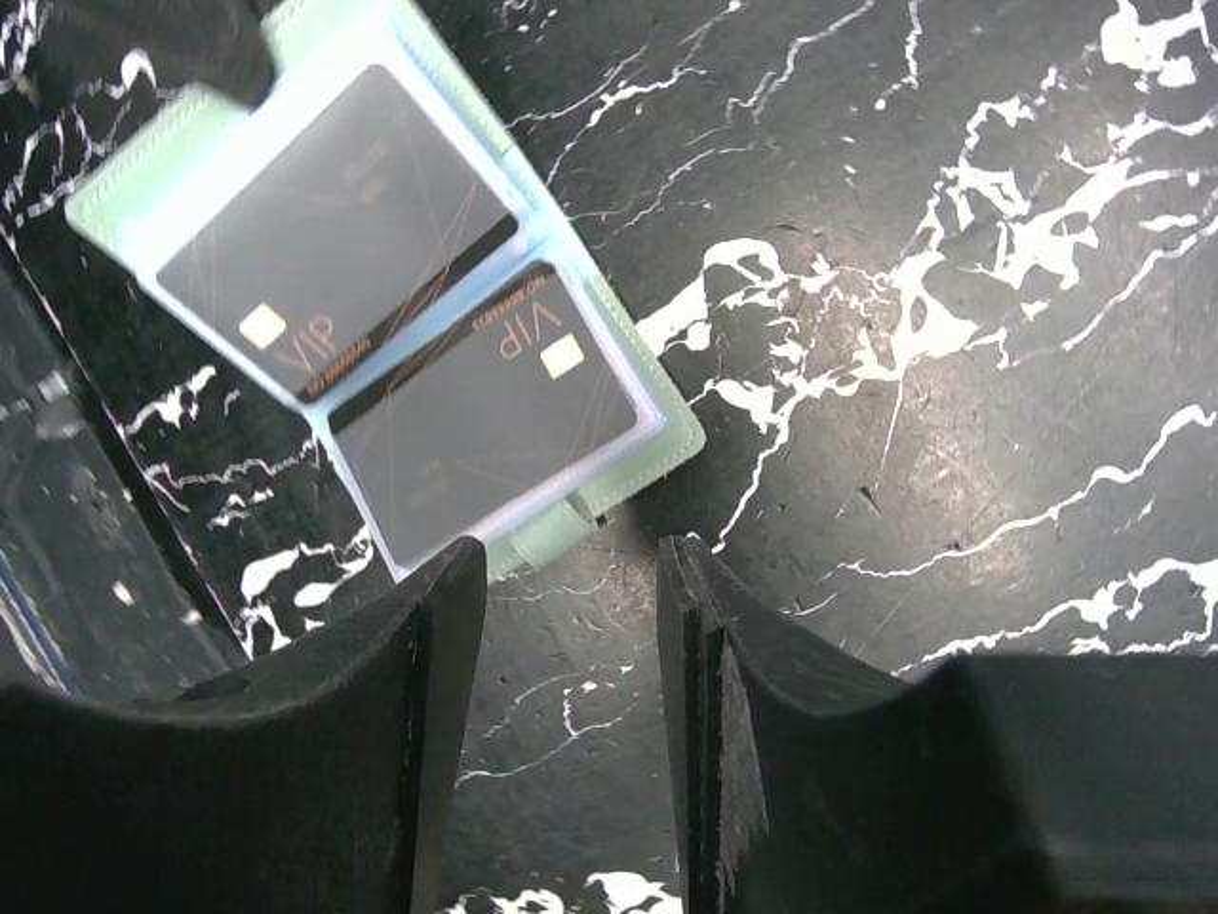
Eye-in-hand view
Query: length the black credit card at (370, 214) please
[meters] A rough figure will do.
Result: It's about 0.08 m long.
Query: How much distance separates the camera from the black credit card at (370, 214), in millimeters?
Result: That's 196 mm.
